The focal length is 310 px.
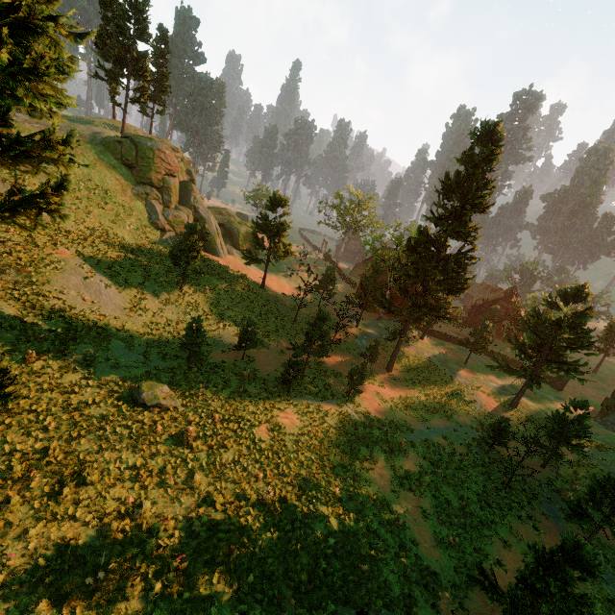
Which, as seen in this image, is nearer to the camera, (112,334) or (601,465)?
(112,334)

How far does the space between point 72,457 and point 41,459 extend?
2.83 feet

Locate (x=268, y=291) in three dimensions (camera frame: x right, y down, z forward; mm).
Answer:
(-5059, -2061, 39969)

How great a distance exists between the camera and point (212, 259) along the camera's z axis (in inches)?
1485

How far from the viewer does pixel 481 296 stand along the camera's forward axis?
211 feet

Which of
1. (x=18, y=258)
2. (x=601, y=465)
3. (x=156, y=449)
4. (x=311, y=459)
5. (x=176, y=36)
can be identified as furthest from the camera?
(x=176, y=36)

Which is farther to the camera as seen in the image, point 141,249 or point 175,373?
point 141,249

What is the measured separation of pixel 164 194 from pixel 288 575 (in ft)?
125

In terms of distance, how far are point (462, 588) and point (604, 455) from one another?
73.2 ft

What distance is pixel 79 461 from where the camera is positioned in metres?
11.1

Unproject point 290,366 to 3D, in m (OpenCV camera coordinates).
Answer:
(-1.22, 4.29, 22.31)

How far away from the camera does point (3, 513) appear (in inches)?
338

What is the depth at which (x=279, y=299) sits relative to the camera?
40062 mm

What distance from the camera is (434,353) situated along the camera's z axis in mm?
39938

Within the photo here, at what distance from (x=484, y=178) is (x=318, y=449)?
83.2ft

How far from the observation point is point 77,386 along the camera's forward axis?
574 inches

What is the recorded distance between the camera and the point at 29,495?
30.9ft

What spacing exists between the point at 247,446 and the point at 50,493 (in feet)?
25.9

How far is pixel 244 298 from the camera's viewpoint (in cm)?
3350

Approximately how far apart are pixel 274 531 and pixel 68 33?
63.0ft

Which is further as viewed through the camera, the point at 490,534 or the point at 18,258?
the point at 18,258

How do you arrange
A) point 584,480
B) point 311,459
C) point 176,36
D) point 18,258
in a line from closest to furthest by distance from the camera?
point 311,459
point 18,258
point 584,480
point 176,36

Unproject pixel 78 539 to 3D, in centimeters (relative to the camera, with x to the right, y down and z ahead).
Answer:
(-650, 659, 873)
